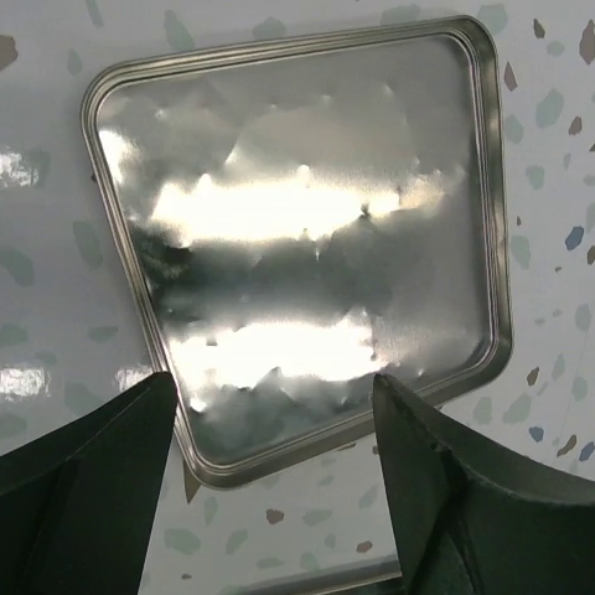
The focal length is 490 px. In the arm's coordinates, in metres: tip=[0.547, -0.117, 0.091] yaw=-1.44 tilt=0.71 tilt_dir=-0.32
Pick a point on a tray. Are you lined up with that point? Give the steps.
Tray: at (304, 189)
Spot straight below the gripper: (221, 323)
Gap right in the image ≈ 0.038 m
Gap up in the image ≈ 0.059 m
Image right, in the arm's axes = (cos(yaw), sin(yaw)) = (cos(-1.44), sin(-1.44)) = (0.130, -0.991)
Image up, in the arm's axes = (-sin(yaw), cos(yaw)) = (0.991, 0.130)
Move = gap right × image right + gap up × image up = 0.038 × (0.130, -0.991) + 0.059 × (0.991, 0.130) = (0.063, -0.030) m
New position = tip + move = (0.547, -0.117) + (0.063, -0.030) = (0.610, -0.147) m
Distance to move = √(0.063² + (-0.030)²) = 0.070 m
Lined up (within 0.02 m)? 0.070 ≥ 0.02, so no
